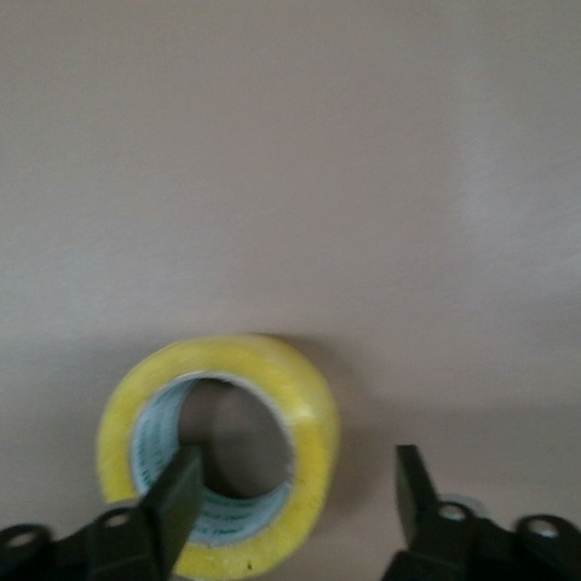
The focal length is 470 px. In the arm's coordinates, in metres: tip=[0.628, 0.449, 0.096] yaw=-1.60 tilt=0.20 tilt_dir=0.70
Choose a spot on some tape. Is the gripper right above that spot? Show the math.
Tape: pixel (239, 538)
Going straight down, the gripper lands at: (311, 442)
Error right in the image ≈ -0.031 m
Error up in the image ≈ -0.040 m
Image right, in the arm's axes = (cos(yaw), sin(yaw)) = (cos(-1.60), sin(-1.60)) = (-0.029, -1.000)
Image up, in the arm's axes = (-sin(yaw), cos(yaw)) = (1.000, -0.029)
Move = error right · image right + error up · image up = -0.031 · (-0.029, -1.000) + (-0.040) · (1.000, -0.029) = (-0.039, 0.032) m
Target = tip + move = (0.628, 0.449) + (-0.039, 0.032) = (0.589, 0.481) m
Distance to move = √((-0.039)² + 0.032²) = 0.050 m
Lined up (within 0.02 m)? 0.050 ≥ 0.02, so no
